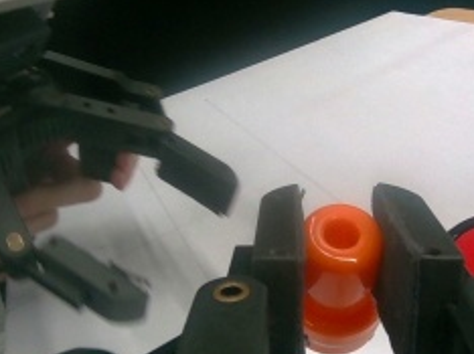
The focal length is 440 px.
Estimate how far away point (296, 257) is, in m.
0.074
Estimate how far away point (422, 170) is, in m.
0.283
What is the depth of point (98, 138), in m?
0.196
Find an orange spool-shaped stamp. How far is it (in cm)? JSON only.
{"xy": [343, 231], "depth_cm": 9.7}
